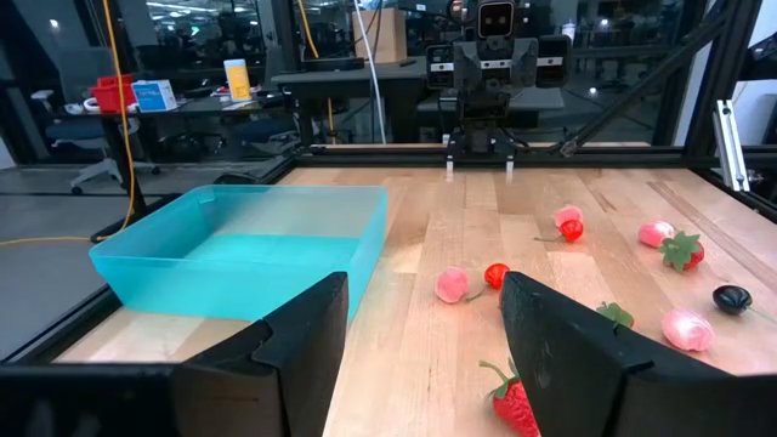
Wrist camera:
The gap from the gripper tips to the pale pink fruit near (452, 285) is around 26cm.
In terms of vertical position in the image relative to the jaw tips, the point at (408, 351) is further down.
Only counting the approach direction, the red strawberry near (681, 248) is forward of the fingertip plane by 26cm.
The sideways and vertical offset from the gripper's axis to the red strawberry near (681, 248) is 28cm to the right and 10cm down.
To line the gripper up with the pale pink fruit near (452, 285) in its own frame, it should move 4cm to the right and 12cm down.
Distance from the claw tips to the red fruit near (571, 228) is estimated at 40cm.
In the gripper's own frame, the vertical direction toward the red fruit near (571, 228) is down.
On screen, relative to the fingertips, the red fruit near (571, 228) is higher.
